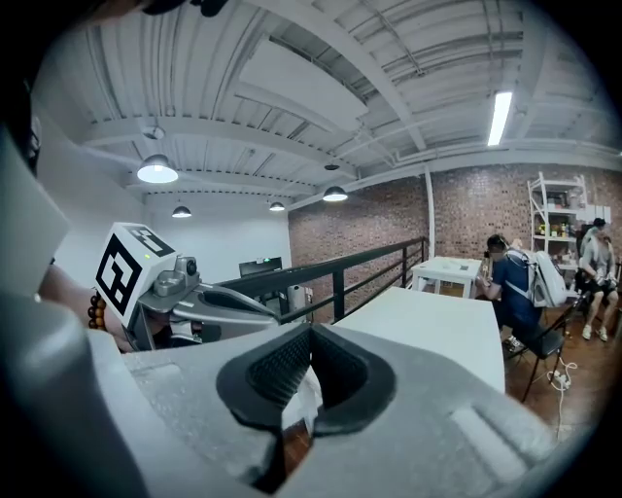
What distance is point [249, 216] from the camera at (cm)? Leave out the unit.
507.4
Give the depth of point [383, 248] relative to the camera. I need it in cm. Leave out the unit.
126.8
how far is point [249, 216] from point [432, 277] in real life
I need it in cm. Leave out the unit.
543.1
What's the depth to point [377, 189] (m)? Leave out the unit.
3.349
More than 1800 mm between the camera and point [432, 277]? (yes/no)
no
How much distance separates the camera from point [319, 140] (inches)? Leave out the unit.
94.6
